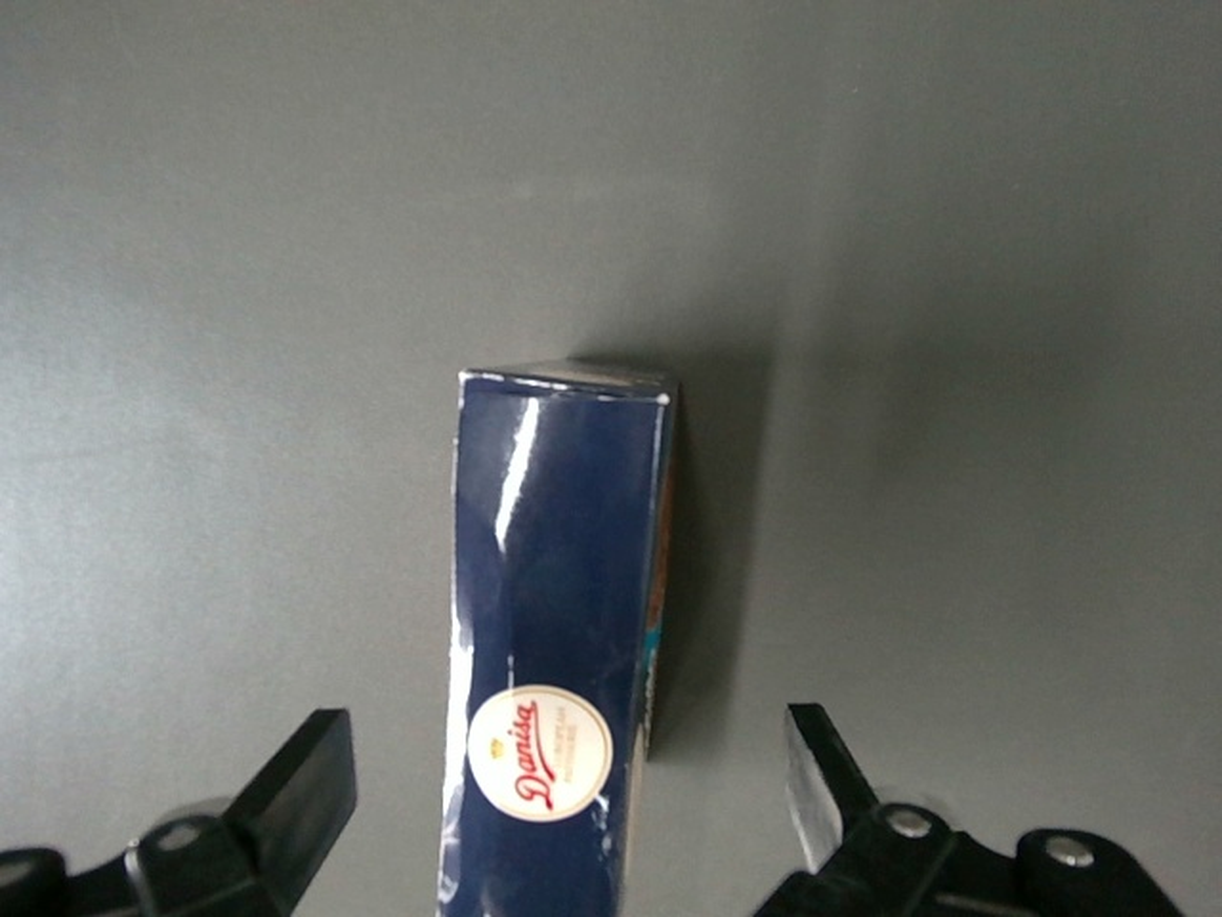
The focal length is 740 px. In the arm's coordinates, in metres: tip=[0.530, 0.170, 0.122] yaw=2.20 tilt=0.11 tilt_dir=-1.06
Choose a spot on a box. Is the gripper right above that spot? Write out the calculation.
Box: pixel (552, 614)
Where the gripper would land: (561, 705)
Offset right in the picture ≈ 0.002 m
Offset up in the picture ≈ 0.026 m
Picture right, in the arm's axes = (cos(yaw), sin(yaw)) = (cos(2.20), sin(2.20)) = (-0.589, 0.808)
Picture up, in the arm's axes = (-sin(yaw), cos(yaw)) = (-0.808, -0.589)
Move = offset right * picture right + offset up * picture up = 0.002 * (-0.589, 0.808) + 0.026 * (-0.808, -0.589) = (-0.022, -0.014) m
Target = tip + move = (0.530, 0.170) + (-0.022, -0.014) = (0.508, 0.156) m
Distance to move = sqrt((-0.022)^2 + (-0.014)^2) = 0.026 m
Lined up (within 0.02 m)? 0.026 >= 0.02, so no
